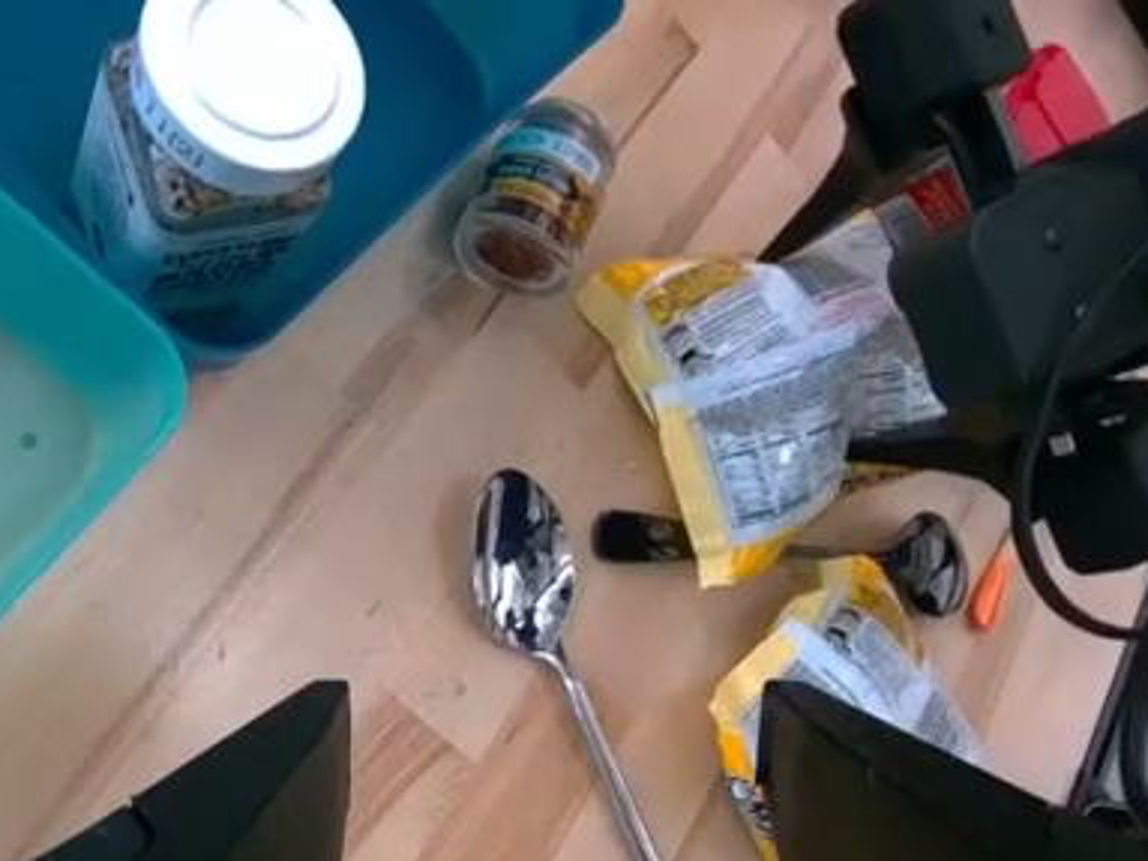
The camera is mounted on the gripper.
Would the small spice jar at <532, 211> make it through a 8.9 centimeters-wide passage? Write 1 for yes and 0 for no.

1

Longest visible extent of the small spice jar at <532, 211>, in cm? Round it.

6

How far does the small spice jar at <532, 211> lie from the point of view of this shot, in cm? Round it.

30

